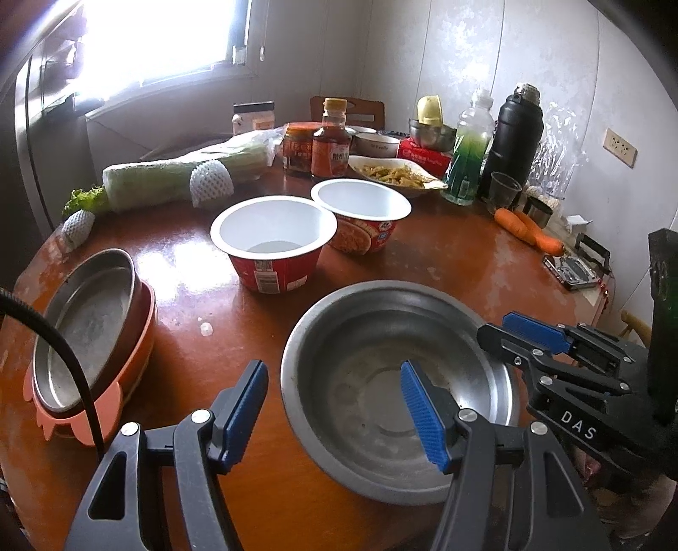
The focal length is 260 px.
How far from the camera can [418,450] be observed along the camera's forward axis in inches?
5.47

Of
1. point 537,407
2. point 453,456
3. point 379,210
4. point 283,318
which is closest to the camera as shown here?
point 453,456

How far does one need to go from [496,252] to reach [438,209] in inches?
4.98

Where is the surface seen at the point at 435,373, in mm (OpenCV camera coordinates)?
(73, 57, 175)

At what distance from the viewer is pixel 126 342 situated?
0.113 m

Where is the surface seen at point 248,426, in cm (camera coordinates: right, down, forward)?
(-3.2, 4.9, 8.5)

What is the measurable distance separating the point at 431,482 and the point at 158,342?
21.5 centimetres

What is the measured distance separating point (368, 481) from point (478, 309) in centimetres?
20.7

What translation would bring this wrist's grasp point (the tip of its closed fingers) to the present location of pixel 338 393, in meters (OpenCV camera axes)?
(0.002, 0.030, 0.036)

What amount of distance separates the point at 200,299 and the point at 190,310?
0.015 metres

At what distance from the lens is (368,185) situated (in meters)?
0.301

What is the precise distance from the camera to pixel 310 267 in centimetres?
21.6

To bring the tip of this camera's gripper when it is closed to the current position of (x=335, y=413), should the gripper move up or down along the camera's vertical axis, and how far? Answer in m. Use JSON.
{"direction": "down", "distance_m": 0.041}

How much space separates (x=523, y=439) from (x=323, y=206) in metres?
0.235

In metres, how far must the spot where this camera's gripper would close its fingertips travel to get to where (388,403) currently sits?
0.061

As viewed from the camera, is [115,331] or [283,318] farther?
[283,318]

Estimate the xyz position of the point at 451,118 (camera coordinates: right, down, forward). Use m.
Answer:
(0.487, -0.749, 0.826)

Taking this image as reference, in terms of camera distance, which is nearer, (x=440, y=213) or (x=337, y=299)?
(x=337, y=299)

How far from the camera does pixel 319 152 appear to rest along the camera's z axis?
1.194 ft

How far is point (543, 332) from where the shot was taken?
0.458ft

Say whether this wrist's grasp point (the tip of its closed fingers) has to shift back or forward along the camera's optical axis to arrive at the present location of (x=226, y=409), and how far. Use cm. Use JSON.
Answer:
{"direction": "back", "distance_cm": 5.3}

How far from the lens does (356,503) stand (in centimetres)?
11.6

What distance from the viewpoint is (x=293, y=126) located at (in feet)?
1.258

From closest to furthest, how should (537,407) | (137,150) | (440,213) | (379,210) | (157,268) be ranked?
(537,407)
(157,268)
(379,210)
(440,213)
(137,150)

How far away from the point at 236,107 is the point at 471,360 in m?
0.606

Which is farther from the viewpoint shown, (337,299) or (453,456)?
(337,299)

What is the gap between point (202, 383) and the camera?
159mm
